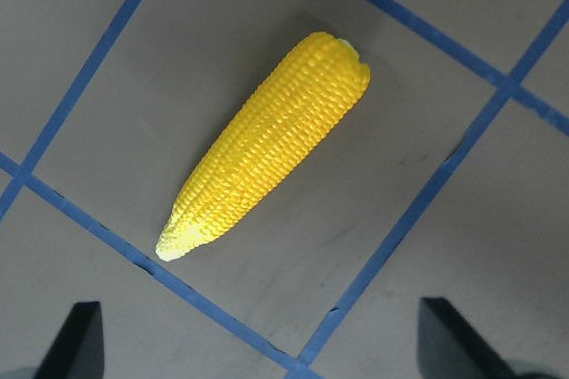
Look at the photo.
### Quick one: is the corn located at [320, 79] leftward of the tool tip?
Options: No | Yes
No

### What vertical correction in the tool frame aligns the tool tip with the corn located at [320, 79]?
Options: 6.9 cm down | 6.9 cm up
6.9 cm up

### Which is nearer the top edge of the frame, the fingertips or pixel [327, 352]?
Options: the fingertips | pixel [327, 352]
the fingertips

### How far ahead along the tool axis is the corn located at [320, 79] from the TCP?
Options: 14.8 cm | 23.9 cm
14.8 cm

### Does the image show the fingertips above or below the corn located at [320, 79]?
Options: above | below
below

